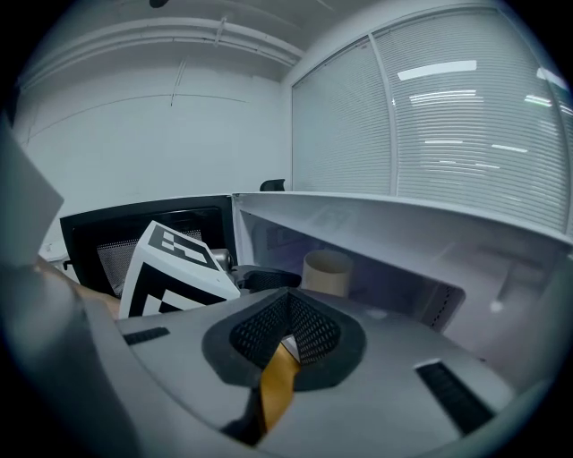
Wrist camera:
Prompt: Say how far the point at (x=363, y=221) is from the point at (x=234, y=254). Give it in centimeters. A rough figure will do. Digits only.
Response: 27

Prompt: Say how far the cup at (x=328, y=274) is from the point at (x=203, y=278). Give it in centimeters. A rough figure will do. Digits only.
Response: 16

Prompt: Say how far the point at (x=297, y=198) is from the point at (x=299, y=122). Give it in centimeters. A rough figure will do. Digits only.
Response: 168

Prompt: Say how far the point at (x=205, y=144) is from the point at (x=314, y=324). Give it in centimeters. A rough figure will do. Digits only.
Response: 176

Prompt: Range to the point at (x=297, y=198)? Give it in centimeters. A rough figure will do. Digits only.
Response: 11

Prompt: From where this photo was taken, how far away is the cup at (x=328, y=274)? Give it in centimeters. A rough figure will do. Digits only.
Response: 18

